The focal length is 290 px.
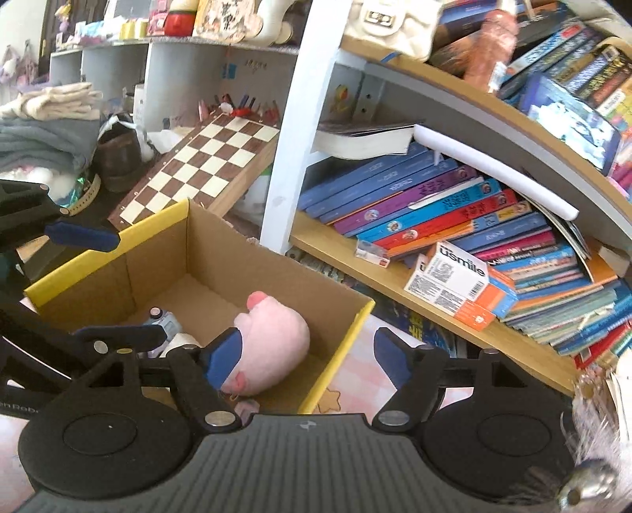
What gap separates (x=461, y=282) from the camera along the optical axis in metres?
0.362

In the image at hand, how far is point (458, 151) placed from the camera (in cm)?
25.5

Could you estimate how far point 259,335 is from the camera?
26.3cm

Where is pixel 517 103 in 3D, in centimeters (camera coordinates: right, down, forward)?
(26.3, -19.6, 25.4)

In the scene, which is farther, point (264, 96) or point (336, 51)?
point (264, 96)

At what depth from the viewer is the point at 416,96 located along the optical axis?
47.8 centimetres

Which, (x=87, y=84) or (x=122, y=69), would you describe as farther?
(x=122, y=69)

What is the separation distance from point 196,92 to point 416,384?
2.542 feet

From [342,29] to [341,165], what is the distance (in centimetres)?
22.0

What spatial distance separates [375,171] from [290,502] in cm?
42.9

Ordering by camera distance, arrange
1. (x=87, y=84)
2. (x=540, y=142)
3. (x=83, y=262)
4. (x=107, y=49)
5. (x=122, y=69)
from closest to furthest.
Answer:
(x=83, y=262) < (x=540, y=142) < (x=87, y=84) < (x=107, y=49) < (x=122, y=69)

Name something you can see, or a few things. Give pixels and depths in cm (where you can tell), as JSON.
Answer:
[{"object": "toy", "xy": [164, 319]}, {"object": "pig", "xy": [272, 336], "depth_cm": 26.4}]

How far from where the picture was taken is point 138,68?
0.724 m

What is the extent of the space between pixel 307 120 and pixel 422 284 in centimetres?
26.9

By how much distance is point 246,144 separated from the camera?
16.64 inches

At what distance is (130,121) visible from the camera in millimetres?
404

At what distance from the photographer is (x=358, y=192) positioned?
438mm

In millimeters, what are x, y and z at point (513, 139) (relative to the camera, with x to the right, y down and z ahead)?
(301, -179, 320)
